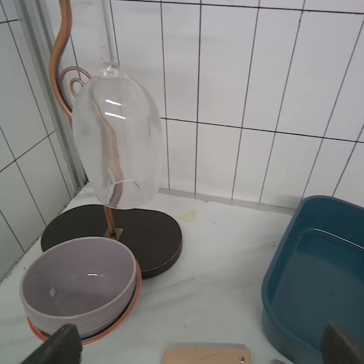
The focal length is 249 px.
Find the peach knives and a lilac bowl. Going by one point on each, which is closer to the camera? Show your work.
Peach knives: at (206, 358), depth ≈ 27.4 cm
Lilac bowl: at (77, 282), depth ≈ 30.2 cm
Compare the depths: 27.4 < 30.2
Closer: peach knives
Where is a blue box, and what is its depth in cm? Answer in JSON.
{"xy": [346, 279], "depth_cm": 35.6}
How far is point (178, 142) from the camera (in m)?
0.47
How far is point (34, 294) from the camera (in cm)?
26.2
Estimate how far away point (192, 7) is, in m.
0.35
